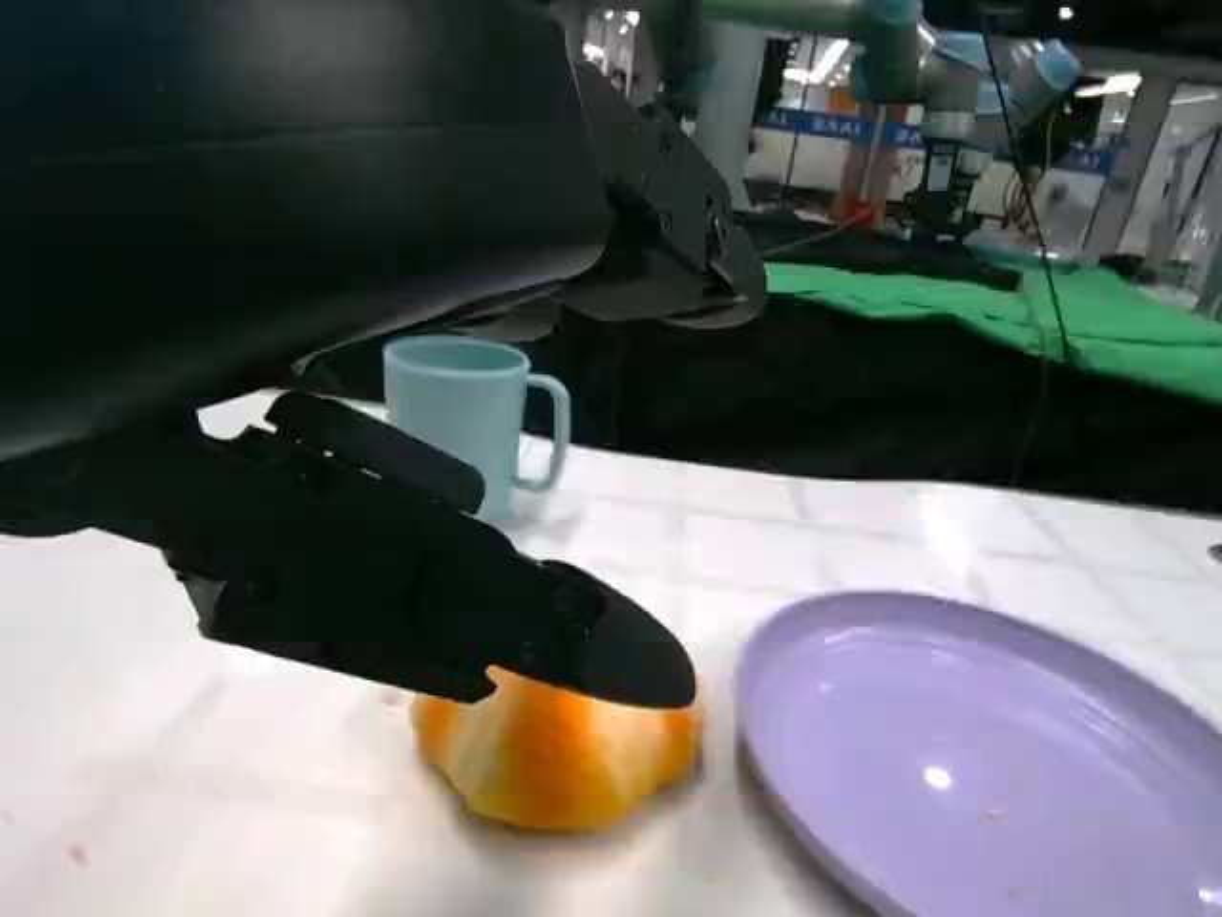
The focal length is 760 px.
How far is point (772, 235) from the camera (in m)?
1.142
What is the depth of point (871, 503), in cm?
55.3
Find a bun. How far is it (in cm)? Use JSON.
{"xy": [556, 751], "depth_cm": 23.8}
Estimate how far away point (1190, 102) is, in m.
5.116
